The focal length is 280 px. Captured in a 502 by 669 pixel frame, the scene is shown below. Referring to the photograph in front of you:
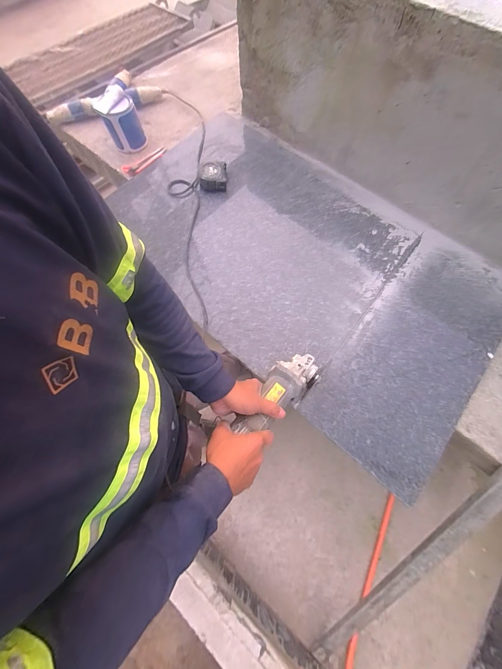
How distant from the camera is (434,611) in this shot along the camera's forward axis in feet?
3.657

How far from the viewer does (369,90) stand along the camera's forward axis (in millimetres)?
584

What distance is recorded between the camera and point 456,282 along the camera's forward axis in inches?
26.28

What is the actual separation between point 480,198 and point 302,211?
0.424 meters

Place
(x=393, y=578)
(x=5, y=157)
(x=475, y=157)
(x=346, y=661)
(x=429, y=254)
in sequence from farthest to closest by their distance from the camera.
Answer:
(x=346, y=661)
(x=393, y=578)
(x=429, y=254)
(x=475, y=157)
(x=5, y=157)

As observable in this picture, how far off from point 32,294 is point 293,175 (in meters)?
0.792

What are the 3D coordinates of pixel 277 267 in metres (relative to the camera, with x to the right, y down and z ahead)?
(0.072, -0.179, 0.692)

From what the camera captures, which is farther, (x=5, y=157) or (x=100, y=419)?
(x=100, y=419)

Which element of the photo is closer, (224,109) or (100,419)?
(100,419)

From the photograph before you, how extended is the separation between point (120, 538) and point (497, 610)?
151.4 cm

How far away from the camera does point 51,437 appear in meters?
0.203

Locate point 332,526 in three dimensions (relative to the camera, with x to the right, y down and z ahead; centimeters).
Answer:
(34.0, 76.1, 119.1)

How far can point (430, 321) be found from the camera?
0.641 m

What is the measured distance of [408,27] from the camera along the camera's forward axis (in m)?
0.461

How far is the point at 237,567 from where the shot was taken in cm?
116.2

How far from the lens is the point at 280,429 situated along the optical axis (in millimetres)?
1273

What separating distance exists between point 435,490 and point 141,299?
57.03 inches

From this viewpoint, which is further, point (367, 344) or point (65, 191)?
point (367, 344)

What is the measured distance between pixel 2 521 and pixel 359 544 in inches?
53.98

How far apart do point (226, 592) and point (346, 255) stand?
43.65 inches

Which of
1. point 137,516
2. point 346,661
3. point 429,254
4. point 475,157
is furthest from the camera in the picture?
point 346,661

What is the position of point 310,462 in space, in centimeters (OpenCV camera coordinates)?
(26.3, 53.8, 124.5)

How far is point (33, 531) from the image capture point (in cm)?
19.2
